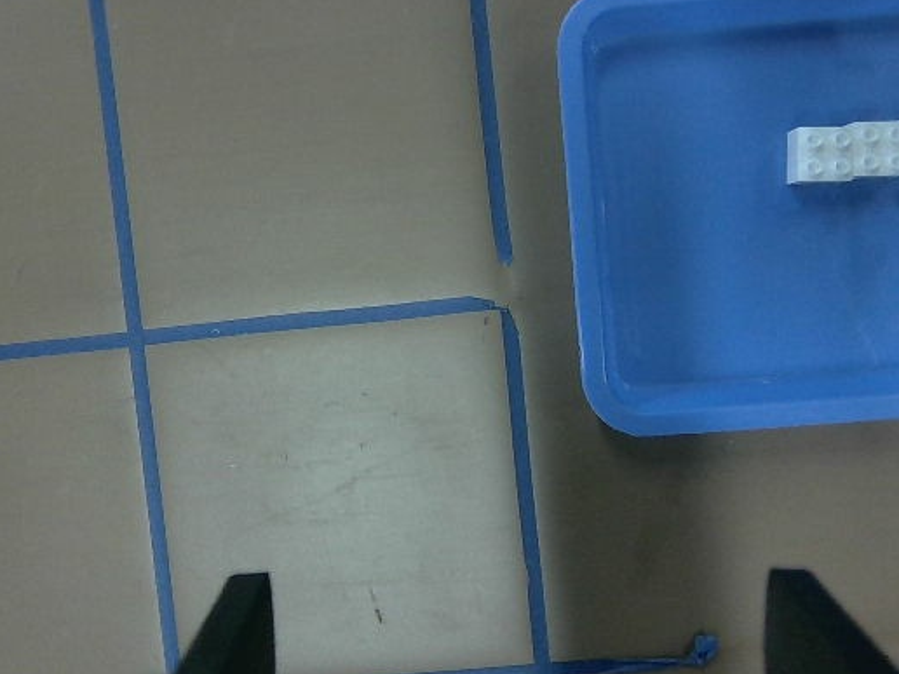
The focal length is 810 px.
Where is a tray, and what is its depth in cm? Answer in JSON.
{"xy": [734, 307], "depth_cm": 50.2}
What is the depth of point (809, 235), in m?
0.498
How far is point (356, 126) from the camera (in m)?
0.508
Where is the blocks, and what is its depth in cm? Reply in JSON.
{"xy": [849, 155], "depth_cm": 47.5}
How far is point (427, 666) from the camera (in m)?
0.520
